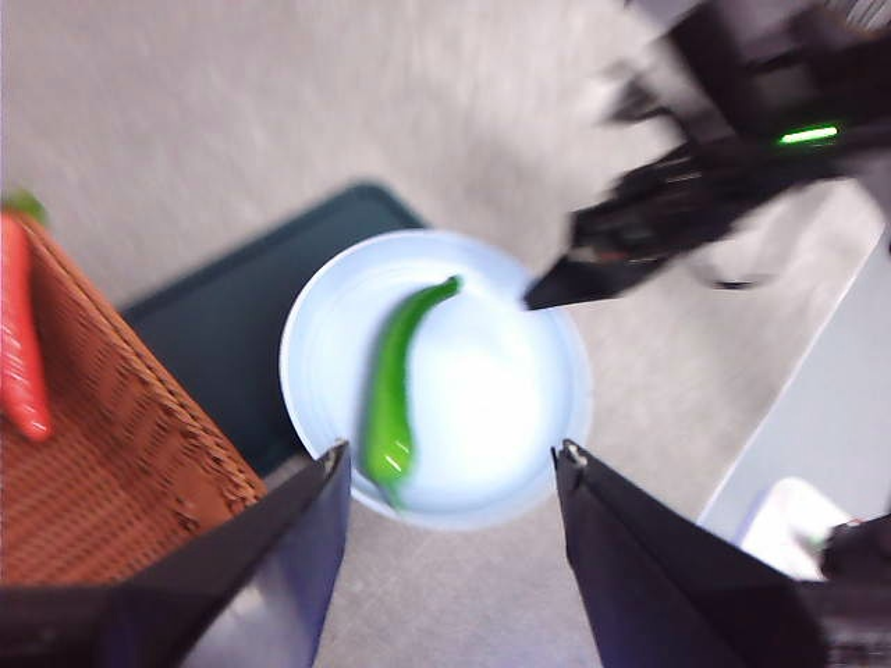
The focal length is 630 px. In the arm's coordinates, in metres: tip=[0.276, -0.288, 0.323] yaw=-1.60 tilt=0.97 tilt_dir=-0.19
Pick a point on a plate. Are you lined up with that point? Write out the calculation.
Plate: at (486, 404)
Spot straight below the gripper: (335, 662)
Gap right in the image ≈ 0.090 m
Gap up in the image ≈ 0.169 m
Image right, in the arm's axes = (cos(yaw), sin(yaw)) = (cos(-1.60), sin(-1.60)) = (-0.029, -1.000)
Image up, in the arm's axes = (-sin(yaw), cos(yaw)) = (1.000, -0.029)
Move = gap right · image right + gap up · image up = 0.090 · (-0.029, -1.000) + 0.169 · (1.000, -0.029) = (0.166, -0.095) m
New position = tip + move = (0.276, -0.288) + (0.166, -0.095) = (0.442, -0.383) m
Length of the move = √(0.166² + (-0.095)²) = 0.191 m
Lined up (within 0.02 m)? 0.191 ≥ 0.02, so no
